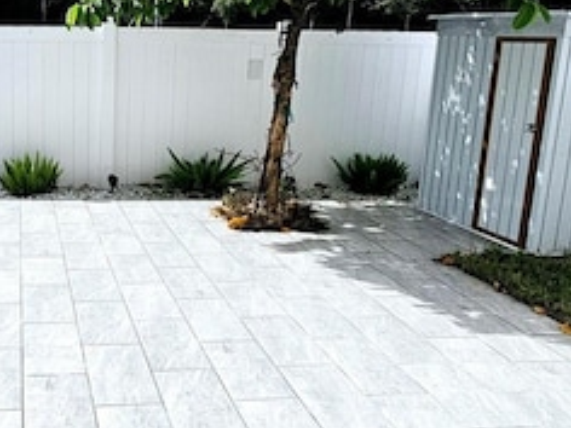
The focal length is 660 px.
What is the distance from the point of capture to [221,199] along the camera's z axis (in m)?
6.84

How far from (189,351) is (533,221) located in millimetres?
3268

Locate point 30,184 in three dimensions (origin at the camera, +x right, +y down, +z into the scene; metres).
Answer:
(-2.53, -0.28, 6.22)

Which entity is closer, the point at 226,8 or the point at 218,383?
the point at 218,383

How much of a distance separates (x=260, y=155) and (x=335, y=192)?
92 cm

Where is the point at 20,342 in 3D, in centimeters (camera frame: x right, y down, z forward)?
(-135, 67, 321)

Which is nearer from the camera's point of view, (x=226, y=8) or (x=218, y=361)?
(x=218, y=361)

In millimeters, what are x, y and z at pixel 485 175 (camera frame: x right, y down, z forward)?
(1563, -333, 6155)

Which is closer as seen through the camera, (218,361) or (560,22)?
(218,361)

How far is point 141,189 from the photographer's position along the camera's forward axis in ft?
22.9

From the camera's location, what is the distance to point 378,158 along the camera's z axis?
781 centimetres

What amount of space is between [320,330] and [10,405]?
1802 millimetres

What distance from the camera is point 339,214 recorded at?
6.73m

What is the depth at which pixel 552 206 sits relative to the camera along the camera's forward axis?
5600mm

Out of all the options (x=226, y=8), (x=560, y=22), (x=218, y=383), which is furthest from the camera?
(x=226, y=8)

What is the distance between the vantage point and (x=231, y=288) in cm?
435

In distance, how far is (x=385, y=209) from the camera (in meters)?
7.07

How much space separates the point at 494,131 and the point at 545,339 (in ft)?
7.62

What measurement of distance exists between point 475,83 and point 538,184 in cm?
112

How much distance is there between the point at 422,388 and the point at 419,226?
129 inches

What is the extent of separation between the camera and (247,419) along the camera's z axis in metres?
2.84

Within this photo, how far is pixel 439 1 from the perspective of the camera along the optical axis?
2837 centimetres

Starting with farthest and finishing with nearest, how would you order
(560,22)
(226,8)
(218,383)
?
(226,8) > (560,22) > (218,383)
